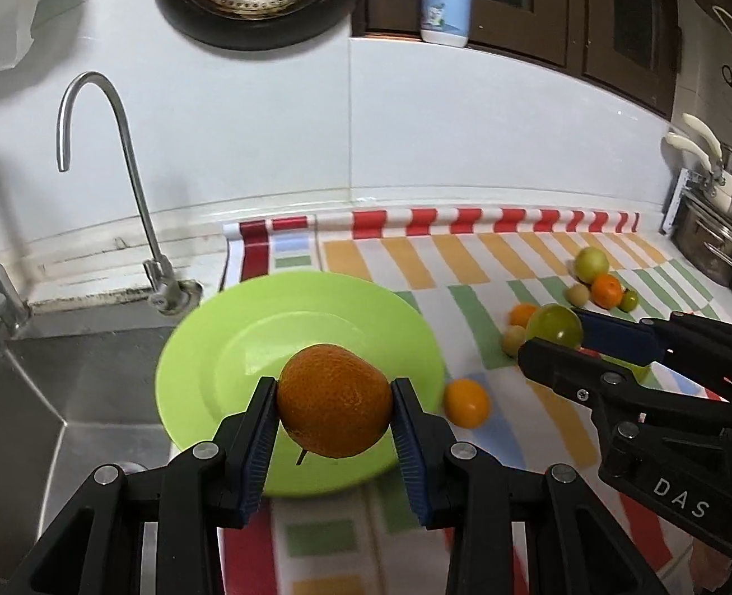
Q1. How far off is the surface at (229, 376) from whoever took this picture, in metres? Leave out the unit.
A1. 0.246

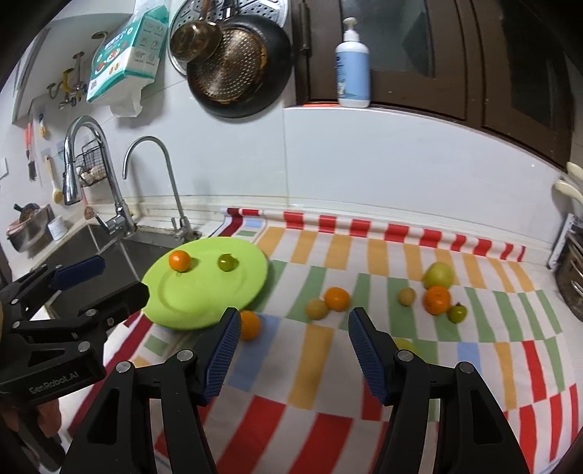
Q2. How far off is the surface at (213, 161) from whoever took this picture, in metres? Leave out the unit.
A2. 0.457

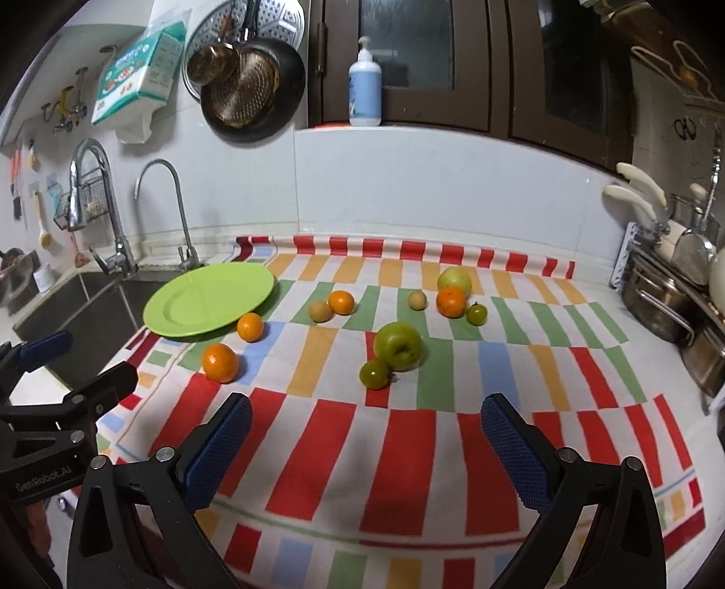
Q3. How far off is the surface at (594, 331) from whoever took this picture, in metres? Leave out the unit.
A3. 0.327

